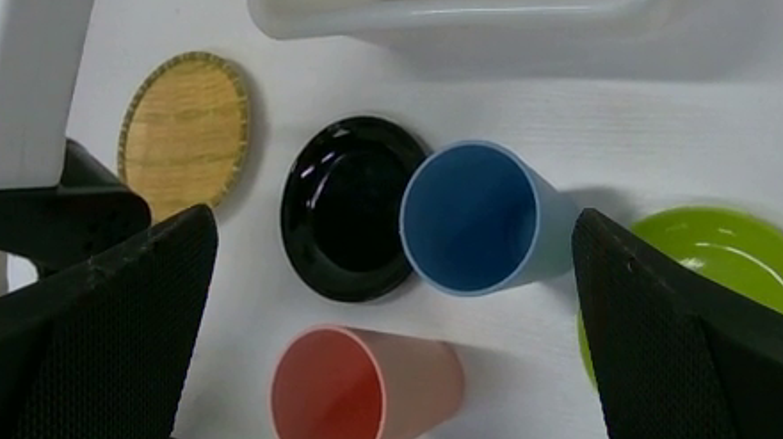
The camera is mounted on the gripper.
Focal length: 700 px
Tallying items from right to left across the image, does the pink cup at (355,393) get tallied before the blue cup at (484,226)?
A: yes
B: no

B

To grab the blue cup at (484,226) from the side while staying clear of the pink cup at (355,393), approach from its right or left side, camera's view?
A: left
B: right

B

